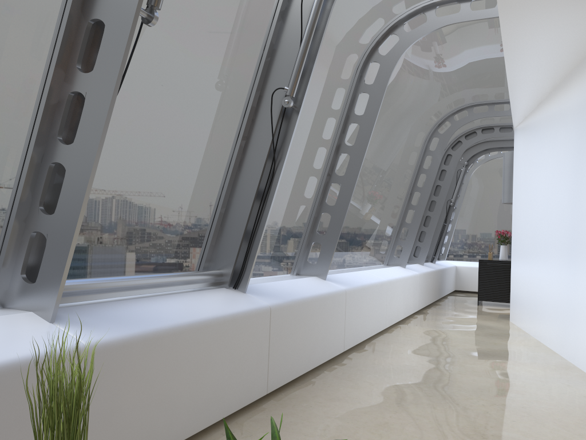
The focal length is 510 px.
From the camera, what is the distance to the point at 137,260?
2.87m

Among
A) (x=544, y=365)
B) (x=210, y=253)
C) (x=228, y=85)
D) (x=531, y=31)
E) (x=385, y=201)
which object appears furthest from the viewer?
(x=385, y=201)

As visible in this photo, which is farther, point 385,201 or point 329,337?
point 385,201

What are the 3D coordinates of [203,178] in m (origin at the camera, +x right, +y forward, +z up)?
(-0.56, 3.17, 0.26)

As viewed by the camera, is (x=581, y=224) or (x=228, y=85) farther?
(x=581, y=224)

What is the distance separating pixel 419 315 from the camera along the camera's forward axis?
774 cm

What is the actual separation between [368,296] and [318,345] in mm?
1423

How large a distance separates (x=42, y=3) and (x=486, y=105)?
709 centimetres

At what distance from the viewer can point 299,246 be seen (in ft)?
15.9

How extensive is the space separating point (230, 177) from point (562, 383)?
3.15m

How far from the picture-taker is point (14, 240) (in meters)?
2.10

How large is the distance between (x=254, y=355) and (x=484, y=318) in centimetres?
558

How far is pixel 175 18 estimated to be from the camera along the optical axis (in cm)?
256

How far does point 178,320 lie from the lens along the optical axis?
8.31 feet

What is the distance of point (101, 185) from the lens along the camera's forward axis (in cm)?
247

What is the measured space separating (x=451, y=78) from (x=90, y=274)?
5.35 meters

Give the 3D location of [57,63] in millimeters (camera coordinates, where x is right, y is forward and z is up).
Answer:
(-939, 2024, 622)

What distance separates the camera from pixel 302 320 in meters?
3.83

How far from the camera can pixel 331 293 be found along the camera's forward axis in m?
4.39

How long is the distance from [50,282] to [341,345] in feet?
10.2

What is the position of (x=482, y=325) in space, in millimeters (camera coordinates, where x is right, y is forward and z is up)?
(2618, 7024, -1461)

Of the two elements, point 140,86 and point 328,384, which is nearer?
point 140,86

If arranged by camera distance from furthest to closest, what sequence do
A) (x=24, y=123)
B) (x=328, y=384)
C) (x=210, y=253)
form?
(x=328, y=384)
(x=210, y=253)
(x=24, y=123)
